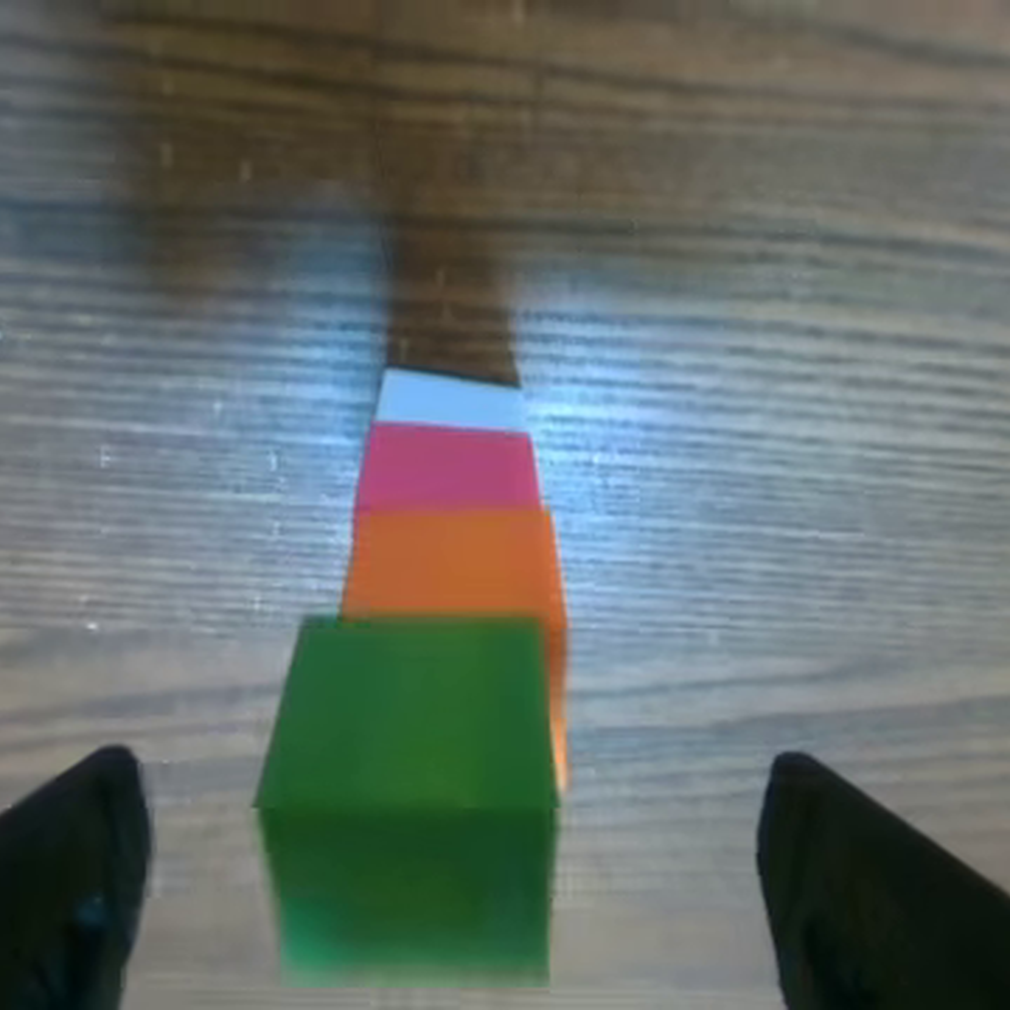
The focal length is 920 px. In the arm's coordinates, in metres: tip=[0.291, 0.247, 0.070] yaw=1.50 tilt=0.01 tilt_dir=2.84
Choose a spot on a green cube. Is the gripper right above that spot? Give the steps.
Green cube: at (408, 800)
Where the gripper would land: (458, 796)
Gap right in the image ≈ -0.004 m
Gap up in the image ≈ 0.014 m
Image right, in the arm's axes = (cos(yaw), sin(yaw)) = (cos(1.50), sin(1.50)) = (0.071, 0.997)
Image up, in the arm's axes = (-sin(yaw), cos(yaw)) = (-0.997, 0.071)
Move = gap right × image right + gap up × image up = -0.004 × (0.071, 0.997) + 0.014 × (-0.997, 0.071) = (-0.014, -0.003) m
Target = tip + move = (0.291, 0.247) + (-0.014, -0.003) = (0.277, 0.244) m
Length of the move = √((-0.014)² + (-0.003)²) = 0.014 m
Lined up (within 0.02 m)? 0.014 < 0.02, so yes
